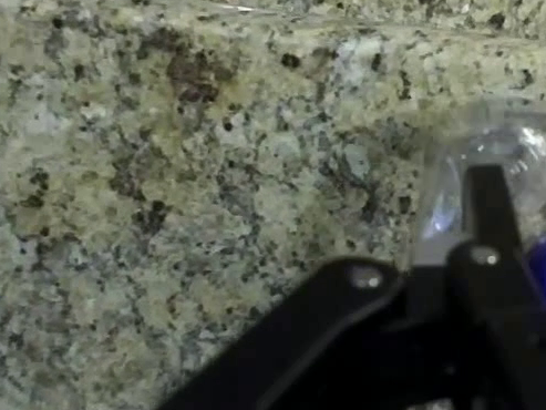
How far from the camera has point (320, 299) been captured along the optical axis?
0.383ft

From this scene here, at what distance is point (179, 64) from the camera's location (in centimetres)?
33.4

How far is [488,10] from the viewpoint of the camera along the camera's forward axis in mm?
405

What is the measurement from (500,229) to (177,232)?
0.772 feet

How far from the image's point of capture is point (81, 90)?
348 mm

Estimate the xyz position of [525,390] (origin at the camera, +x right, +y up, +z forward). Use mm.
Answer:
(28, -21, 87)

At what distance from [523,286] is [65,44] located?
267 millimetres

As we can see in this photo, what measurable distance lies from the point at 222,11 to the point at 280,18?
1.01 inches

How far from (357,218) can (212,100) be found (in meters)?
0.076

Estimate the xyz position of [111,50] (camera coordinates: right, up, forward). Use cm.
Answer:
(-6.3, 6.2, 34.0)

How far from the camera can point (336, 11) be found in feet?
1.395

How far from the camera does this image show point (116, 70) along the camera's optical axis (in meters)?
0.342

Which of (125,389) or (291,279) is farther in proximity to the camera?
(125,389)

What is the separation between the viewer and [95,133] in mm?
353

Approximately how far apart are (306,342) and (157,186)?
25.3 centimetres

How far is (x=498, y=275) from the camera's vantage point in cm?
12.0

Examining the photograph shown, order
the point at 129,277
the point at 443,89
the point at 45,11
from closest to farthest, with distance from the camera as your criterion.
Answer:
1. the point at 443,89
2. the point at 45,11
3. the point at 129,277

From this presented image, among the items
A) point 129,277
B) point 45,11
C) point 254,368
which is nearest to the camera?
point 254,368

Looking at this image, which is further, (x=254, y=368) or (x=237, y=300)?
(x=237, y=300)

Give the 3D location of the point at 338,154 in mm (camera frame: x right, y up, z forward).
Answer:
(26, 20, 330)

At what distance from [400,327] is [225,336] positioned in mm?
257

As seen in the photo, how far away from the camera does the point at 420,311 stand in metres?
0.121
